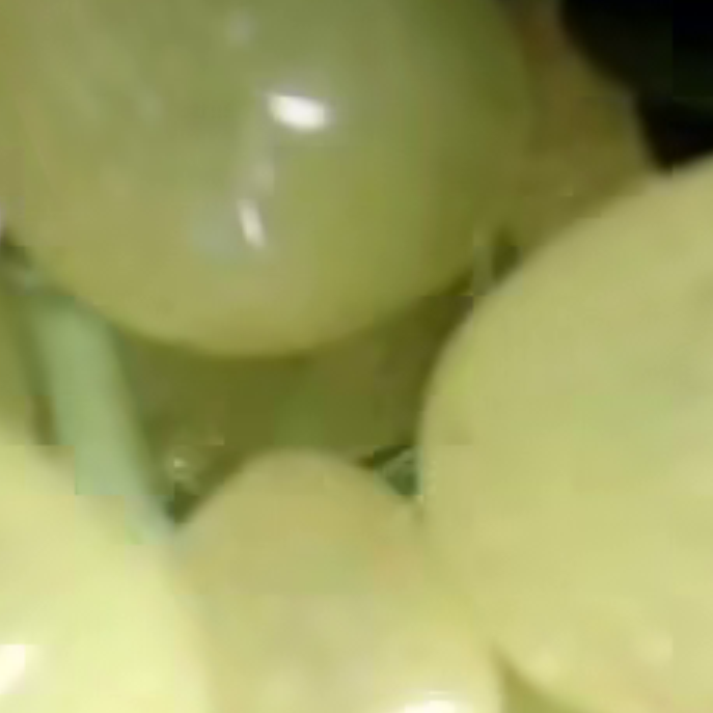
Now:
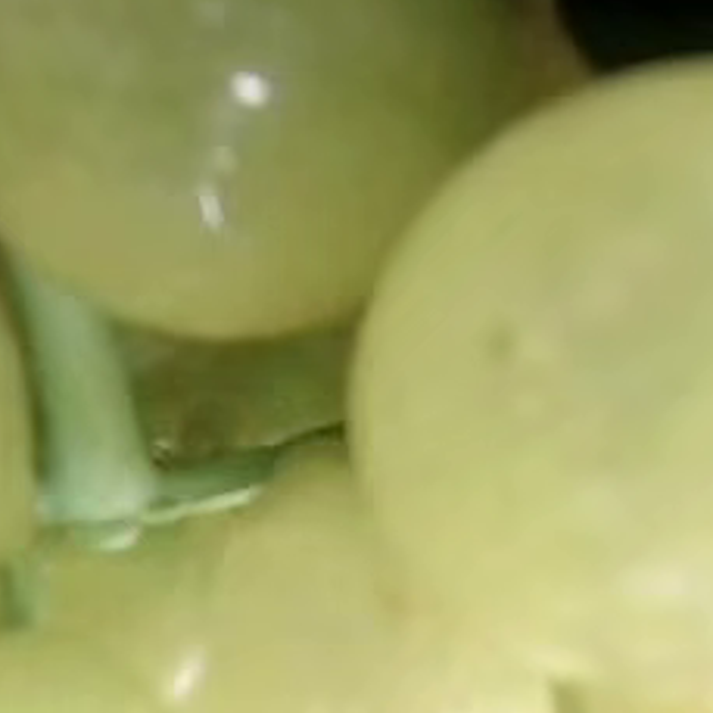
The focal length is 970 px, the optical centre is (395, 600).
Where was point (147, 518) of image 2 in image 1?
moved
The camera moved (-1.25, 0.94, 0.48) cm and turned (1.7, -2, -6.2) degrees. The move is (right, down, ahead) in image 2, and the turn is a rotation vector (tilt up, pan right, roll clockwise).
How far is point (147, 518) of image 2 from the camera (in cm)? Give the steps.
Match in image 1: it moved, so can't triangulate
Depth by eye ≈ 9.0 cm
